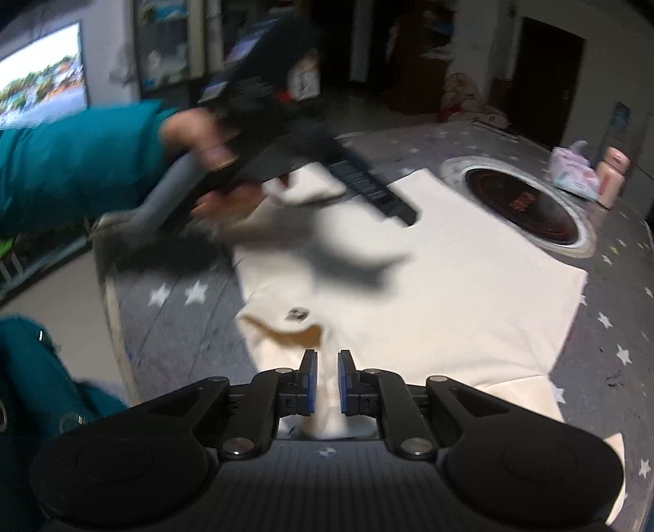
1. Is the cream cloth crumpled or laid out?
It is laid out mostly flat, with some folds at the edges.
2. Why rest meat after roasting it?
So it keeps more of its juices when cut
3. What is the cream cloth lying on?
A grey table covering with white stars
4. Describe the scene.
A cream piece of fabric with a button lies on a table with a grey, star-patterned covering, and black gripper jaws are in the foreground. A person in a teal sleeve reaches over the table, holding another dark gripper-like device. Behind are a round dark panel set in the table, a pink bottle, a lit screen and a dim room with a dark door.
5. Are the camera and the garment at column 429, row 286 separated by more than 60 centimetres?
No.
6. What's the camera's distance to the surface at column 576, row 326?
23.9 centimetres.
